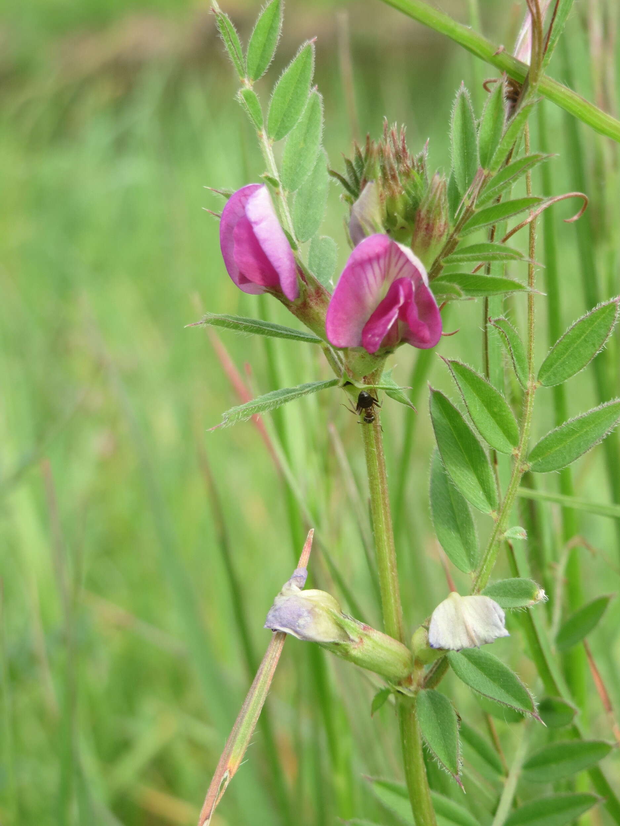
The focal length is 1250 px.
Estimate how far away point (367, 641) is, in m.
0.167
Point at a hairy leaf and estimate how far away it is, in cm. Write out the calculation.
Location: (258, 327)
Endpoints: (192, 325), (322, 342)
Size in the image = √((322 − 192)² + (342 − 325)²) = 131 px
True size ≈ 1.8 cm
Distance from the camera = focal length × true size / size in the image = 1250 × 1.8 / 131 = 17.2 cm
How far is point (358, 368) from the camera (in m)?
0.167
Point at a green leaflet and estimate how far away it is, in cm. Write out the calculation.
Location: (271, 401)
Endpoints: (210, 428), (336, 378)
Size in the image = √((336 − 210)² + (428 − 378)²) = 136 px
True size ≈ 1.8 cm
Distance from the camera = focal length × true size / size in the image = 1250 × 1.8 / 136 = 16.5 cm
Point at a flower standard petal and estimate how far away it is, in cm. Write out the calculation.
Location: (256, 244)
Endpoints: (238, 190), (289, 300)
Size in the image = √((289 − 238)² + (300 − 190)²) = 121 px
True size ≈ 1.6 cm
Distance from the camera = focal length × true size / size in the image = 1250 × 1.6 / 121 = 16.5 cm
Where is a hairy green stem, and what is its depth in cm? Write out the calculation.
Location: (394, 618)
Endpoints: (371, 380), (421, 823)
Size in the image = √((421 − 371)² + (823 − 380)²) = 446 px
True size ≈ 6.1 cm
Distance from the camera = focal length × true size / size in the image = 1250 × 6.1 / 446 = 17.1 cm
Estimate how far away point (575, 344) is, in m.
0.181
